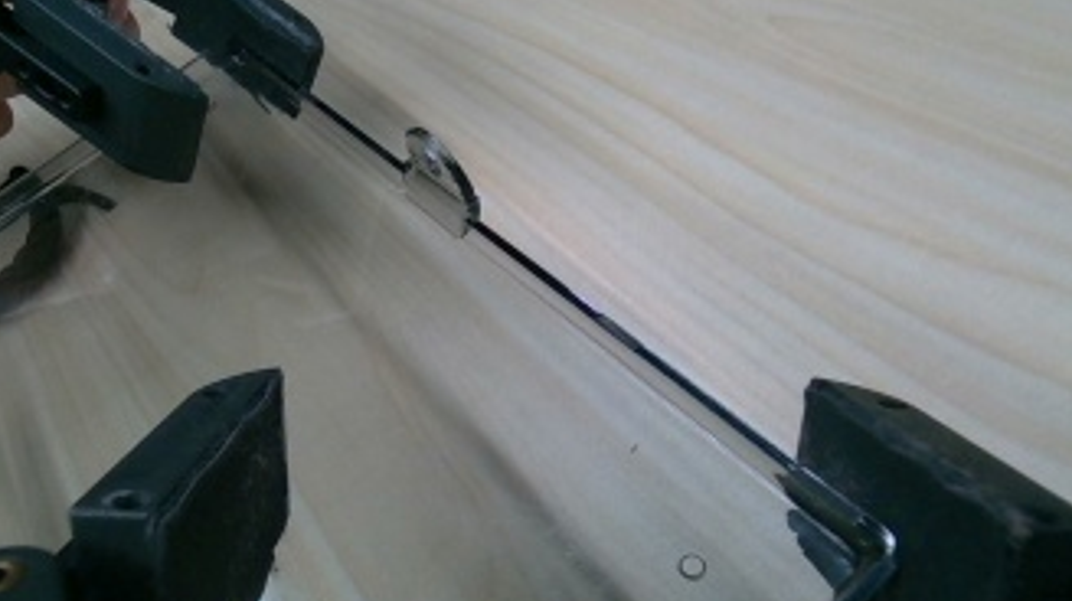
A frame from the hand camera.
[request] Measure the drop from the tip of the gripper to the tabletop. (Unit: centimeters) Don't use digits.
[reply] Four centimetres.
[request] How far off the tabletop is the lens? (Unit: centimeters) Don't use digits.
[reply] Thirteen centimetres.
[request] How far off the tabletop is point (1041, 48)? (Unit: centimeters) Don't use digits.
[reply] Zero centimetres.
